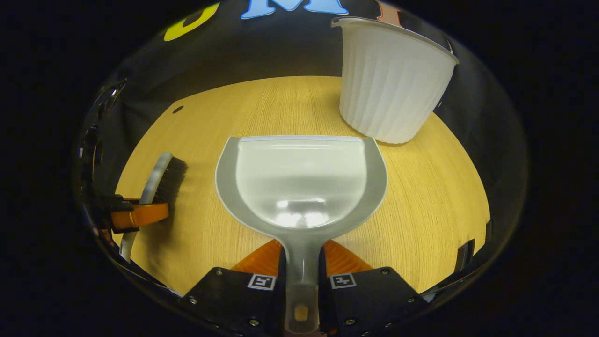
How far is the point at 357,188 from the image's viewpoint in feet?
0.56

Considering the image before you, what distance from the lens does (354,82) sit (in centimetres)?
19.6

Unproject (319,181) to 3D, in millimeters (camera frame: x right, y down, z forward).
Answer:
(23, 13, 178)

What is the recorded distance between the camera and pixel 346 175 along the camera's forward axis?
0.589 feet

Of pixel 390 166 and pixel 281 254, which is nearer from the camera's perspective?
pixel 281 254

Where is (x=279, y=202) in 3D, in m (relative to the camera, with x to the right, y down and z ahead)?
(-0.025, 0.039, 0.168)

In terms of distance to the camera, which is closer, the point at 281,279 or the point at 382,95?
the point at 281,279

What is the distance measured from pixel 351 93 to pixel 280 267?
294 millimetres

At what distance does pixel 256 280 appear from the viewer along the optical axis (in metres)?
0.06

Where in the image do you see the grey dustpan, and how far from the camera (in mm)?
[302, 182], 178 mm

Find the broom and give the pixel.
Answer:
(162, 180)

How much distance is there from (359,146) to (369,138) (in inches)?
0.75

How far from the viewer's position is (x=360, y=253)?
6.53 inches

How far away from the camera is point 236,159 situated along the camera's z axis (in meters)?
0.18

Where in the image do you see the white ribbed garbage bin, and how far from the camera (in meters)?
[390,79], 0.141 meters

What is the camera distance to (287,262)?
0.314 feet

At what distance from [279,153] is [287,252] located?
0.13 meters

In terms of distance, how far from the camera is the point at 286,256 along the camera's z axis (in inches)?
3.97

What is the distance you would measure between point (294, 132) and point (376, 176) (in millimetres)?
192

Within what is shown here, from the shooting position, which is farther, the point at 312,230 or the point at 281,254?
the point at 312,230
